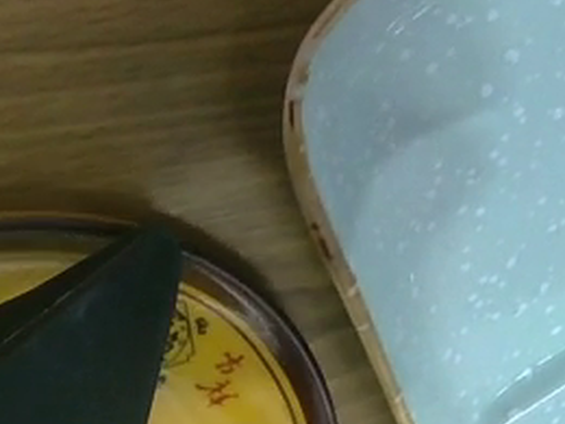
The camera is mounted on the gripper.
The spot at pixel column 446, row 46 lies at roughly 152mm from the camera.
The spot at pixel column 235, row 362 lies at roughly 179mm from the camera.
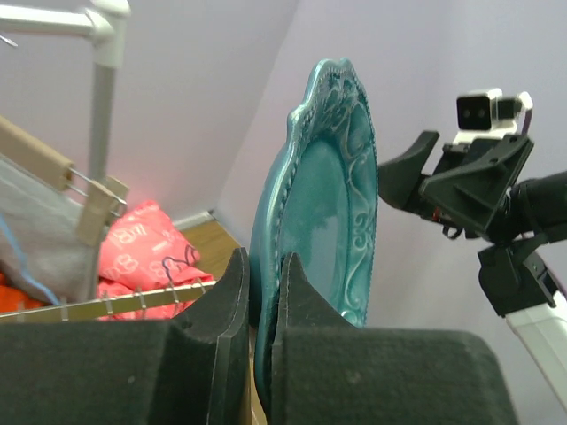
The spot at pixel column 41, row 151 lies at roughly 261mm from the camera.
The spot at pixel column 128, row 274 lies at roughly 695mm from the camera.
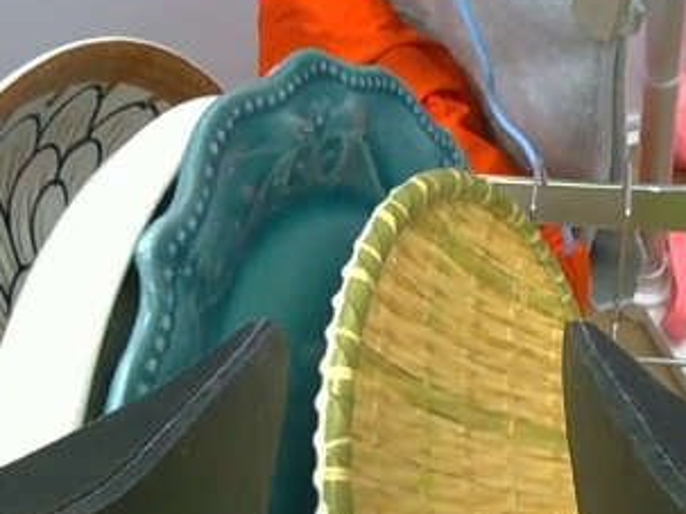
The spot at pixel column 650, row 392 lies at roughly 105mm from the camera.
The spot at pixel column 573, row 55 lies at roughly 312mm from the camera.
